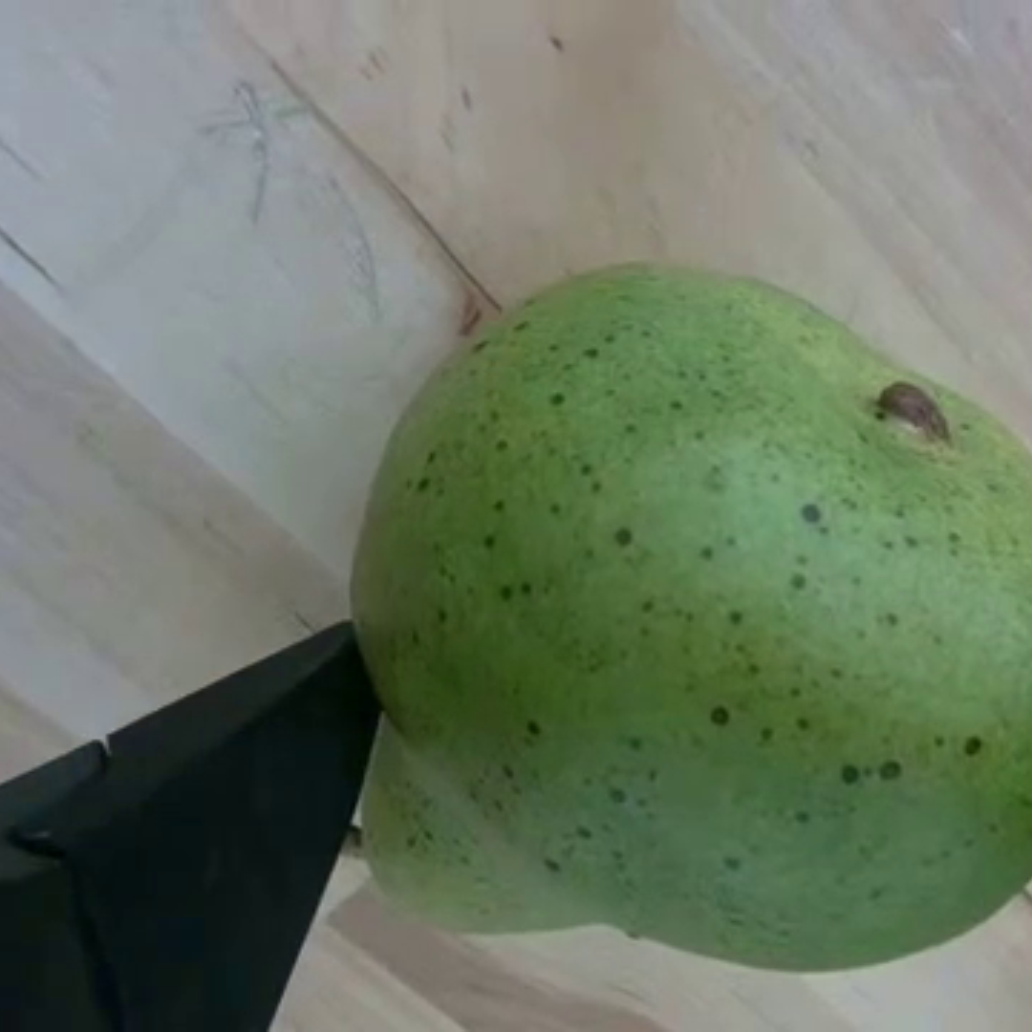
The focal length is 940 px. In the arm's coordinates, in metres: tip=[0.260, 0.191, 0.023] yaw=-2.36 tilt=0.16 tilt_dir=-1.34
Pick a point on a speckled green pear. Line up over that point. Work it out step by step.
Speckled green pear: pixel (735, 617)
Going straight down, the gripper lands at: (745, 666)
Error right in the picture ≈ -0.006 m
Error up in the picture ≈ 0.016 m
Picture right, in the arm's axes = (cos(yaw), sin(yaw)) = (cos(-2.36), sin(-2.36)) = (-0.710, -0.704)
Picture up, in the arm's axes = (-sin(yaw), cos(yaw)) = (0.704, -0.710)
Move = error right · picture right + error up · picture up = -0.006 · (-0.710, -0.704) + 0.016 · (0.704, -0.710) = (0.016, -0.007) m
New position = tip + move = (0.260, 0.191) + (0.016, -0.007) = (0.276, 0.184) m
Distance to move = √(0.016² + (-0.007)²) = 0.017 m
Lined up before moving (within 0.02 m)? 0.017 < 0.02, so yes
